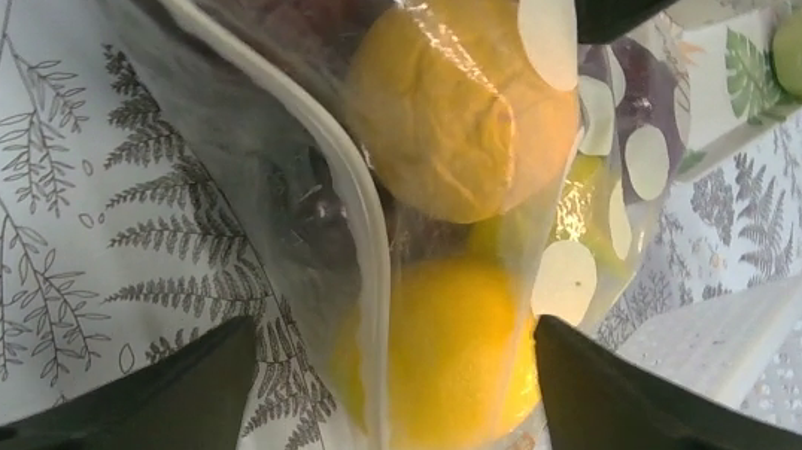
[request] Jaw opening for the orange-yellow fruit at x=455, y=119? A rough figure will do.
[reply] Approximately 2in.
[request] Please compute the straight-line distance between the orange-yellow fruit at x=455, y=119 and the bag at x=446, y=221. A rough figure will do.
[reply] Somewhere around 1in.
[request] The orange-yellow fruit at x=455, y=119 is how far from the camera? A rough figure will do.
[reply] The depth is 5in.
